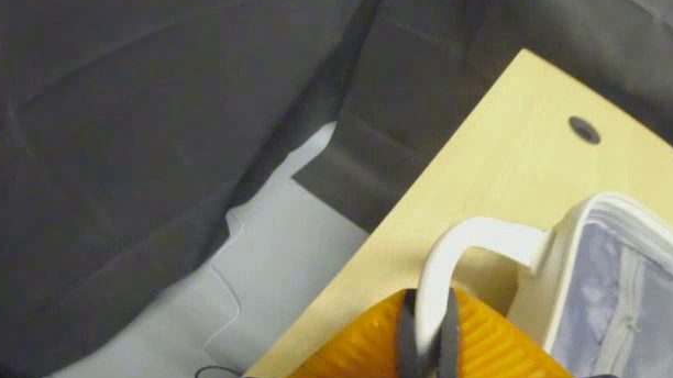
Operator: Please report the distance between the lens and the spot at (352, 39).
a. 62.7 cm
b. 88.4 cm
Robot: b. 88.4 cm
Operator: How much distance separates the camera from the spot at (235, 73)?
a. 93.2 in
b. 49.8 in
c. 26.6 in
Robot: c. 26.6 in
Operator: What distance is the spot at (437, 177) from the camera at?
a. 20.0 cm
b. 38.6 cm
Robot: b. 38.6 cm
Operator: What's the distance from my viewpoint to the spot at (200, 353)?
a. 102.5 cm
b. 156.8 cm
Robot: a. 102.5 cm
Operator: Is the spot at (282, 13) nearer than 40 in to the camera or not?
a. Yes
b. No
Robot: a. Yes
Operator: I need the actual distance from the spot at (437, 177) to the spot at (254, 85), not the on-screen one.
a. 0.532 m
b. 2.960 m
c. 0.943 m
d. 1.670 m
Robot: a. 0.532 m
